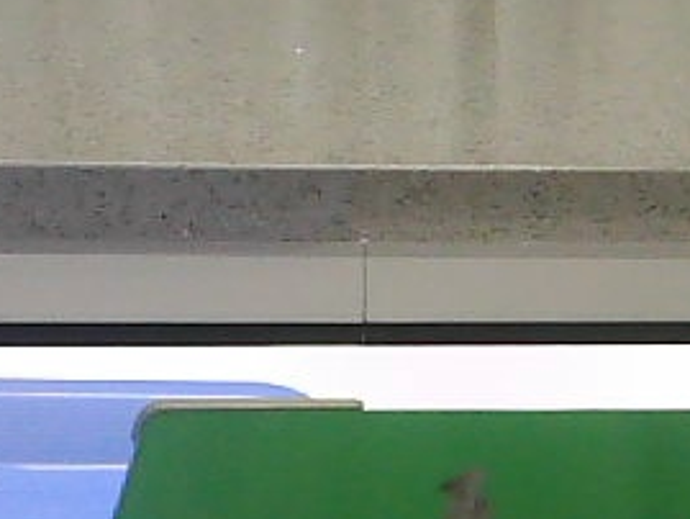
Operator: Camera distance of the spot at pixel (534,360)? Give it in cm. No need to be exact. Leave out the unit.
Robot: 60
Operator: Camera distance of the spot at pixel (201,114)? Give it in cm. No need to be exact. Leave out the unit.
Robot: 65
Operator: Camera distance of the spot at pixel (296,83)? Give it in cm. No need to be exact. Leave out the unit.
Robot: 70
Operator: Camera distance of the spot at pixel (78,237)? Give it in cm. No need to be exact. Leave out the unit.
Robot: 60
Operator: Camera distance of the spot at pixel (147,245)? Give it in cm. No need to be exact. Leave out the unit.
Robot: 60
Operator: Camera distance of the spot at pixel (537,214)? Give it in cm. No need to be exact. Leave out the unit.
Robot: 59
